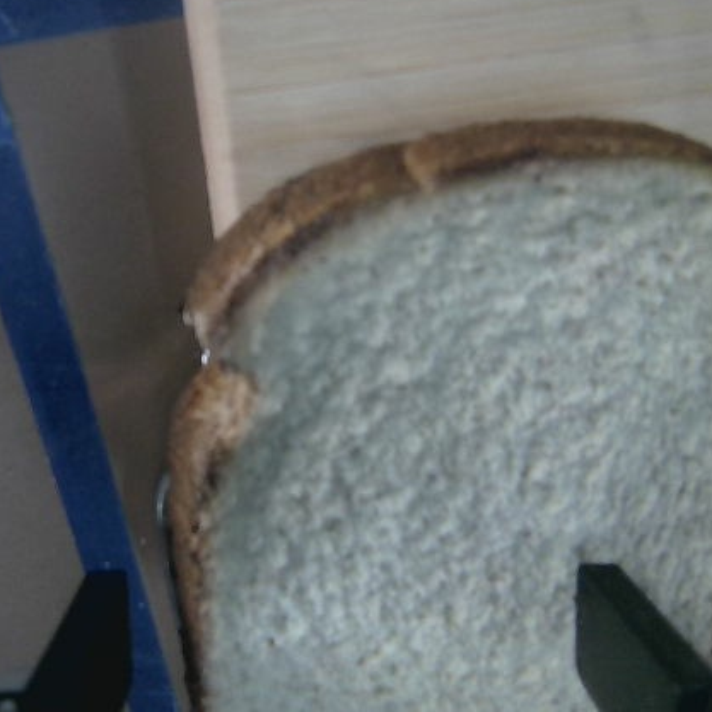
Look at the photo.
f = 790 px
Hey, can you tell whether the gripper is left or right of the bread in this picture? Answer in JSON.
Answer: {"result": "left"}
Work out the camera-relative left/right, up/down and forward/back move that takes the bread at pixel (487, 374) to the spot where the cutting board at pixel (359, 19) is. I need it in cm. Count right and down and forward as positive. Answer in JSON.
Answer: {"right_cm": -2.0, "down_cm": -4.8, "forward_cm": -1.3}
